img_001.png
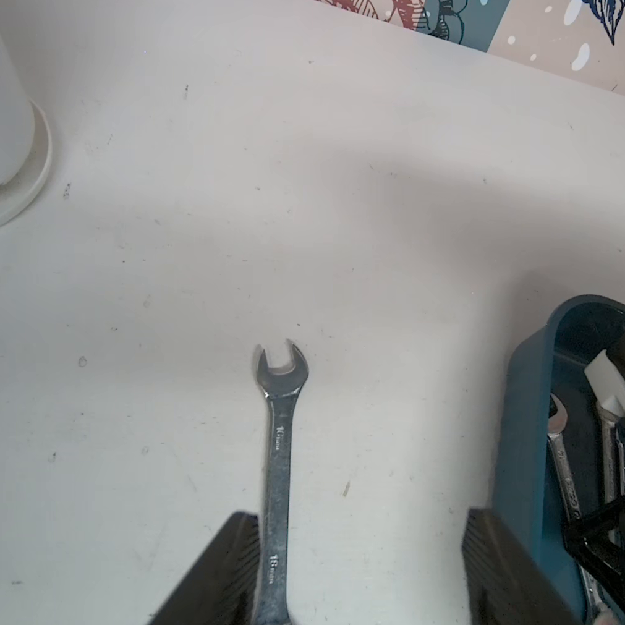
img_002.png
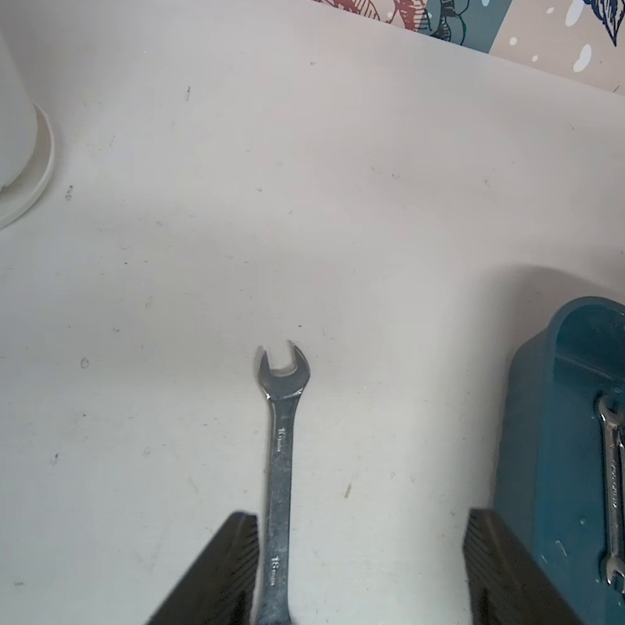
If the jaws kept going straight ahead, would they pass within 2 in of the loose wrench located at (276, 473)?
no
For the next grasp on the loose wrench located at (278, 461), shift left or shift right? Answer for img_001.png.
left
